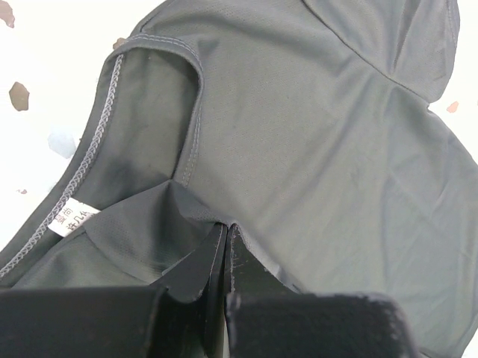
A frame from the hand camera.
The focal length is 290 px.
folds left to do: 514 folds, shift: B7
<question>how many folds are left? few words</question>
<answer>514 folds left</answer>
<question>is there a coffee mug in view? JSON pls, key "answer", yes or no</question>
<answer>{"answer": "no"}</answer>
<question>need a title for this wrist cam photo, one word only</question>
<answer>Garment</answer>
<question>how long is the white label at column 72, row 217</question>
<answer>Roughly 2.3 centimetres.</answer>
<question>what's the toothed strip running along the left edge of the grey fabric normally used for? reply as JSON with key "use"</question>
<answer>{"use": "fastening two edges together"}</answer>
